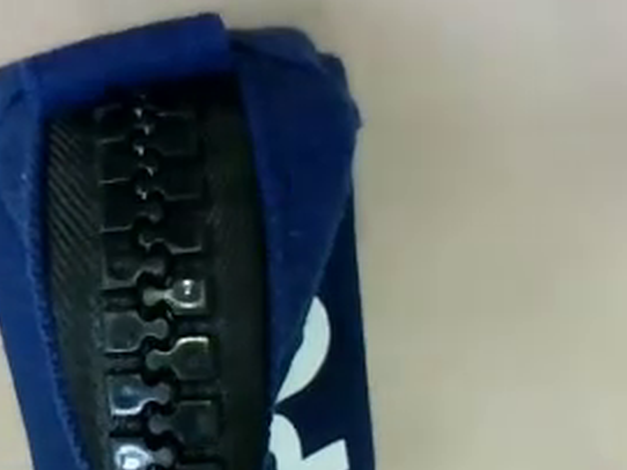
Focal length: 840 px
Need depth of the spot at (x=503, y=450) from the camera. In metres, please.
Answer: 0.347 metres
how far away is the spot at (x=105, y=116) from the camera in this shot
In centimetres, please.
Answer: 10.8 centimetres
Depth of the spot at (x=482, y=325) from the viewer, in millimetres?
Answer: 328 millimetres
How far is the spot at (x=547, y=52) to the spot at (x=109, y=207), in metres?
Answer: 0.225 metres
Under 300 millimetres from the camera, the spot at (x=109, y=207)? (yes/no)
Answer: Yes
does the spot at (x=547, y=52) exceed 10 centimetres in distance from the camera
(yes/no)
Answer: Yes
